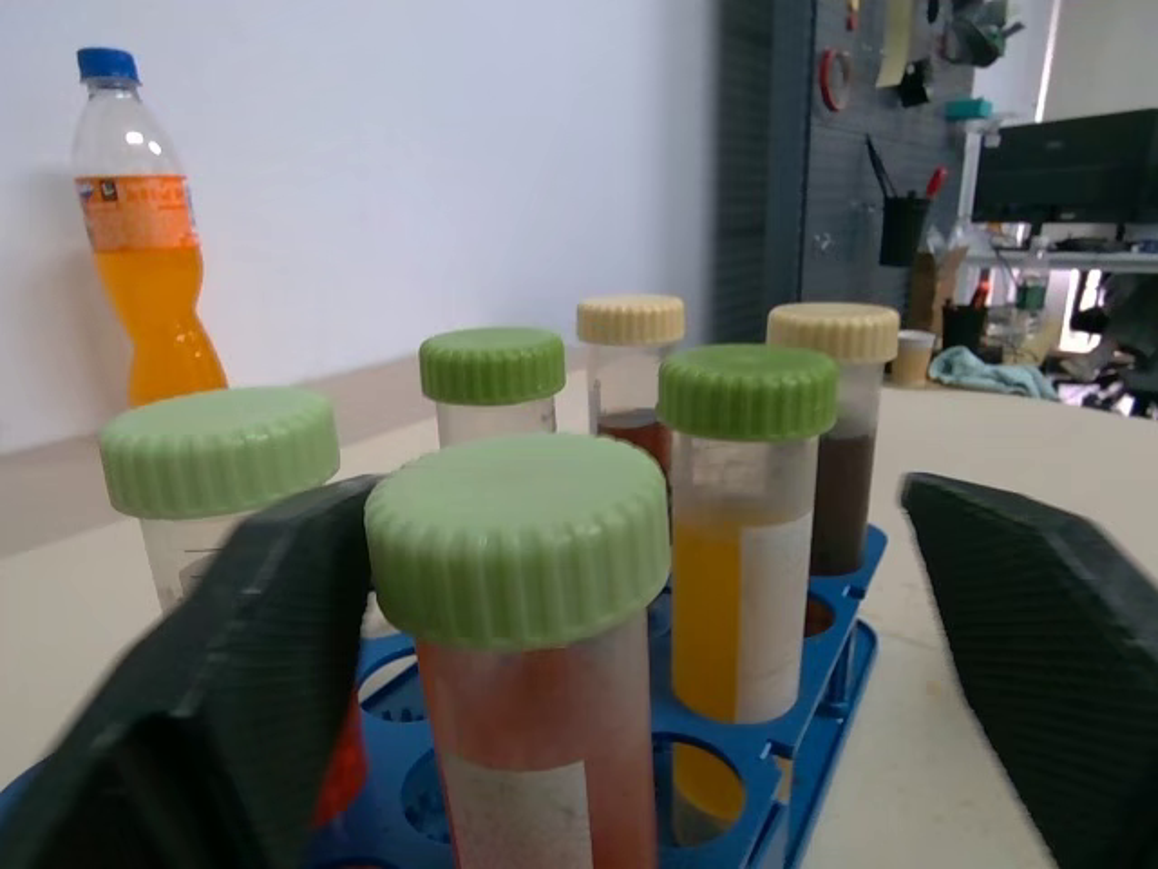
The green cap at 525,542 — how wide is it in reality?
Just about 1.3 inches.
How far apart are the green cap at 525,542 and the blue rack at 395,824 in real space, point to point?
Around 3.3 inches, point to point.
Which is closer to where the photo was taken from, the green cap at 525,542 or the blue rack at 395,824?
The closer one is the green cap.
